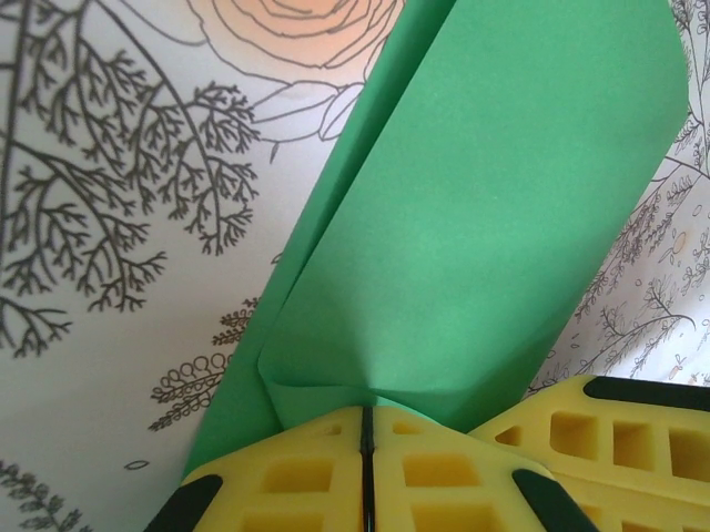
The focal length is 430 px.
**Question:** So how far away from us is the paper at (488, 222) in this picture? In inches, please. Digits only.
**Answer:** 3.8

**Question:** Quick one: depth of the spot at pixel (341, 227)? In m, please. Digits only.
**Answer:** 0.075

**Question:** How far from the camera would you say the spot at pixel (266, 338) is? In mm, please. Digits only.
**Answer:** 73

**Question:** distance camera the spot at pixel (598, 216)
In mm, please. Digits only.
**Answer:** 122

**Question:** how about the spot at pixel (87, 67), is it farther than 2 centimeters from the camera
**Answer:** Yes.

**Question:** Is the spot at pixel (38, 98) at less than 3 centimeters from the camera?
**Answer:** No.

